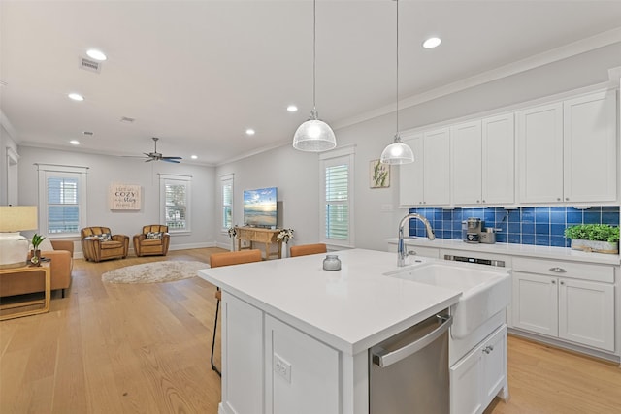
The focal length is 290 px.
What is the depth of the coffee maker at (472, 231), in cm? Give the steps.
Endpoints: (472, 217), (472, 243)
Real span ≈ 28.6 cm
Span in the image = 243 - 217 = 26 px
Distance from the camera = focal length × real span / span in the image = 290 × 28.6 / 26 = 319.0 cm
